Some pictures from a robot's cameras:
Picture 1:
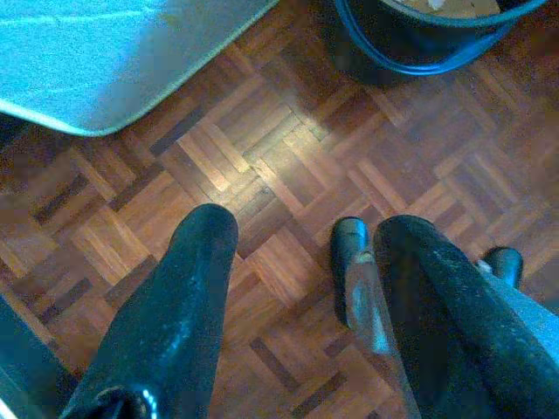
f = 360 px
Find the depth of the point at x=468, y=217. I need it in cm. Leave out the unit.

64.9

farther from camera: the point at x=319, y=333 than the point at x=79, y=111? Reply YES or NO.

YES

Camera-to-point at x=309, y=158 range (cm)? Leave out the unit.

65.0

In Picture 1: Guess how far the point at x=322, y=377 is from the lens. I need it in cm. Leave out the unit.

65.7

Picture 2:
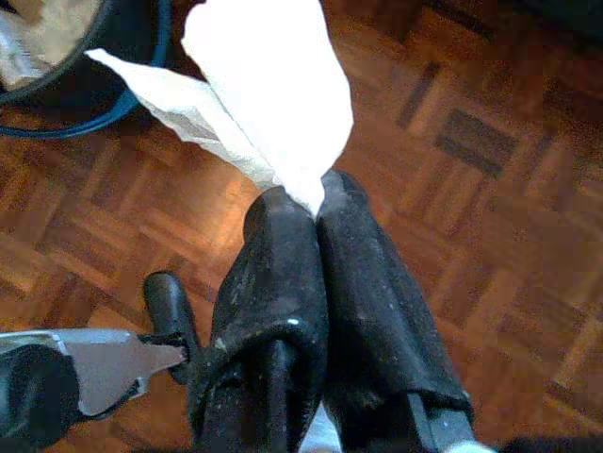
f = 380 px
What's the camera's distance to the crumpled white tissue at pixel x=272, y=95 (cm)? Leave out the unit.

8.3

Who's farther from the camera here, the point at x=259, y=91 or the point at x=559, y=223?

point at x=559, y=223

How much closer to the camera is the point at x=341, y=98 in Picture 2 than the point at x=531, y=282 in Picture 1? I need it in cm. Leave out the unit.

56.0

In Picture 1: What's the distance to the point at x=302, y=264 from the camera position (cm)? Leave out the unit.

65.2

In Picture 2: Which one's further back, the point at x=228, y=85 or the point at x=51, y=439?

point at x=51, y=439

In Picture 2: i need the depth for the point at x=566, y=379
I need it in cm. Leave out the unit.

66.9

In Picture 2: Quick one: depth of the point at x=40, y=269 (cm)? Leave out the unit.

67.5

